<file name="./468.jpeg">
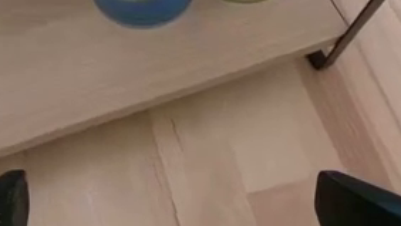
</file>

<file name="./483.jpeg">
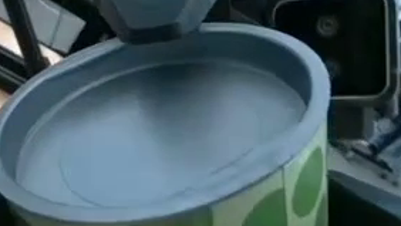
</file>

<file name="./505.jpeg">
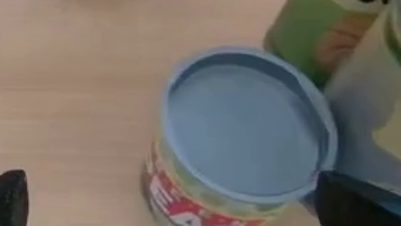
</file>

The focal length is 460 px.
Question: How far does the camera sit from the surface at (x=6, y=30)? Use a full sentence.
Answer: From where the picture was taken, the surface at (x=6, y=30) is about 232 mm away.

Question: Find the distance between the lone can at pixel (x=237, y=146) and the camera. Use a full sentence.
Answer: The camera sees the lone can at pixel (x=237, y=146) at a depth of 166 mm.

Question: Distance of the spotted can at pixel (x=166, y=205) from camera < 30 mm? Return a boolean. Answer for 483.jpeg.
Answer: False

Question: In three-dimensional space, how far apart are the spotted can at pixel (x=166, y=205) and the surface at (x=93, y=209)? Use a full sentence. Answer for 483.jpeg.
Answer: Measured point to point, the spotted can at pixel (x=166, y=205) and the surface at (x=93, y=209) are 11 mm apart.

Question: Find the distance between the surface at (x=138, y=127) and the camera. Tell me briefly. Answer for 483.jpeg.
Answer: The surface at (x=138, y=127) sits 103 mm from the camera.

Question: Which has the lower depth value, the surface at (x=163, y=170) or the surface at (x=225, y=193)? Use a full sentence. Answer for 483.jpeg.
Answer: Of the surface at (x=163, y=170) and the surface at (x=225, y=193), the lower depth value goes to the surface at (x=225, y=193).

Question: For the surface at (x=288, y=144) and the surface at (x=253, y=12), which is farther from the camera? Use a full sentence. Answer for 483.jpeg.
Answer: Comparing the surface at (x=253, y=12) and the surface at (x=288, y=144), the more distant object is the surface at (x=253, y=12).

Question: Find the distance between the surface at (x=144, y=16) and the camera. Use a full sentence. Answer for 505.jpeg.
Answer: From the look of it, the surface at (x=144, y=16) is 260 mm from the camera.

